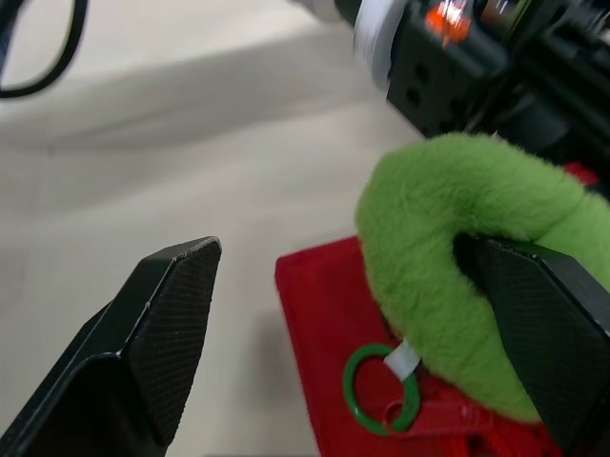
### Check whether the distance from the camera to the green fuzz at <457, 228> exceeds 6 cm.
yep

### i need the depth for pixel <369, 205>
Somewhere near 10.0 cm.

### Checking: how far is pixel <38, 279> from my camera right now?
That's 14.1 cm.

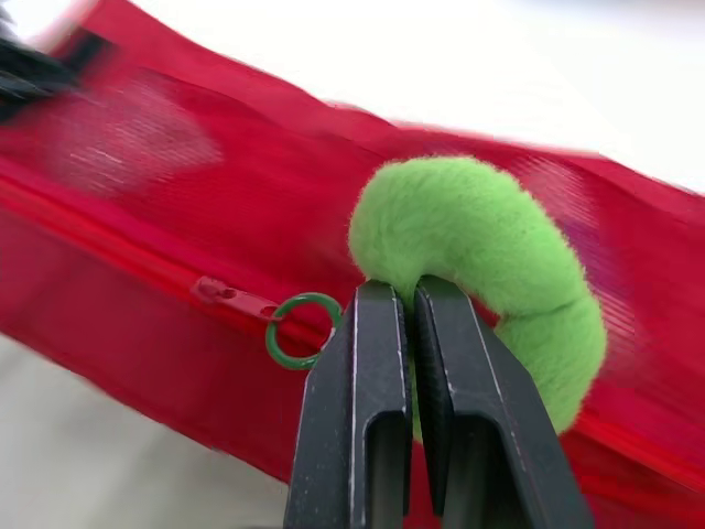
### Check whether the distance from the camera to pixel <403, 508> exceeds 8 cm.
nope

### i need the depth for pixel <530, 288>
Somewhere near 8.8 cm.

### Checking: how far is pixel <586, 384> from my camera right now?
That's 9.5 cm.

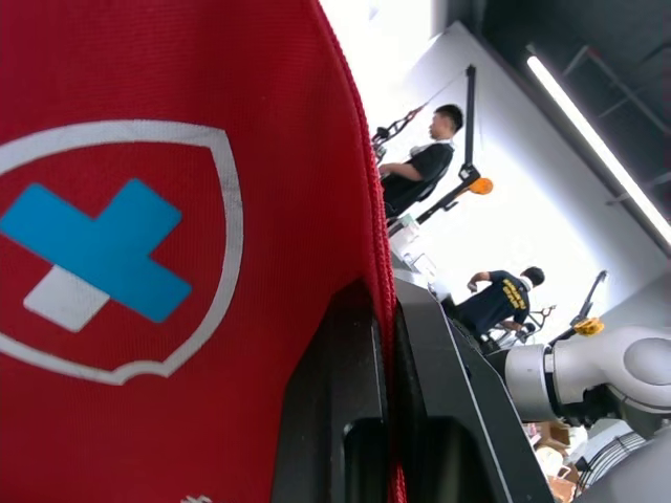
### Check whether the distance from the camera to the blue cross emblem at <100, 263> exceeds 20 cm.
nope

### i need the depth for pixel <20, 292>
Somewhere near 12.3 cm.

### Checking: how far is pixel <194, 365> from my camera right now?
That's 12.8 cm.

